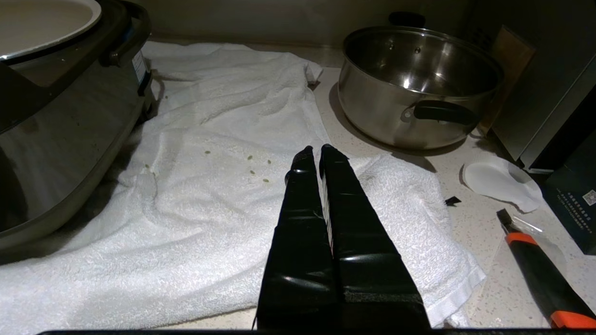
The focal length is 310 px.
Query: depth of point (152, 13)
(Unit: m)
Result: Around 0.636 meters
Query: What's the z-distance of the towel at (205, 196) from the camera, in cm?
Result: Around 38.4 centimeters
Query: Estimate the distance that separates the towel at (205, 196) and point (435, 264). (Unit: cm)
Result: Around 26.6 centimeters
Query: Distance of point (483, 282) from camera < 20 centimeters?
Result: No
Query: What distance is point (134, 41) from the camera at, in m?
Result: Around 0.371 meters
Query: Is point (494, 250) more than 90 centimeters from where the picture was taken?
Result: No
